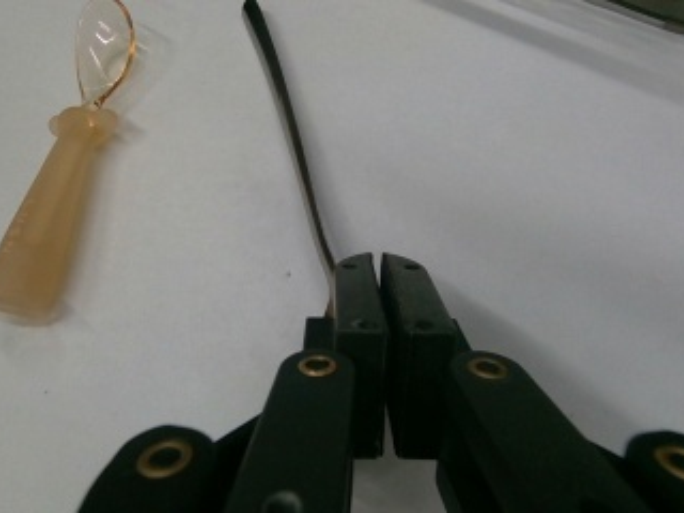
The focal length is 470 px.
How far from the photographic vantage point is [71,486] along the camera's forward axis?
0.389 feet

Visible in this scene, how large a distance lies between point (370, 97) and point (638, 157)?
0.085m

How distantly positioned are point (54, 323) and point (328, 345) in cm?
10.2

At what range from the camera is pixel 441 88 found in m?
0.160

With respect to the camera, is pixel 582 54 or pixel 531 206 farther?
pixel 582 54

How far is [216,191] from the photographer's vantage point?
15.3cm

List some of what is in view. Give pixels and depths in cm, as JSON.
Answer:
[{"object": "dark spoon", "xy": [289, 137], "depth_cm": 15.9}]

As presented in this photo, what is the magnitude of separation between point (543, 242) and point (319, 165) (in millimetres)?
72

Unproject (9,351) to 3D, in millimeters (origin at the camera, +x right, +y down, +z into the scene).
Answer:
(-101, 29, 137)

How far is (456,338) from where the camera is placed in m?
0.075

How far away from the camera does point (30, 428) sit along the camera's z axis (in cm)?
12.6

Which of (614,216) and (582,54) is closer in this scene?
(614,216)

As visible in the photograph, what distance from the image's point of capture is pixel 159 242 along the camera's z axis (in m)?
0.147

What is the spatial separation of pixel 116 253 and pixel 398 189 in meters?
0.093

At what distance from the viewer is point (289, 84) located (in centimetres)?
16.9

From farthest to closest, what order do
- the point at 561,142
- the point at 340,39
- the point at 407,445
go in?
the point at 340,39 → the point at 561,142 → the point at 407,445

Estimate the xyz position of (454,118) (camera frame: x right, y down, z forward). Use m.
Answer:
(0.037, -0.045, 0.154)

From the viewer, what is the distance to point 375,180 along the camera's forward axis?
5.82 inches
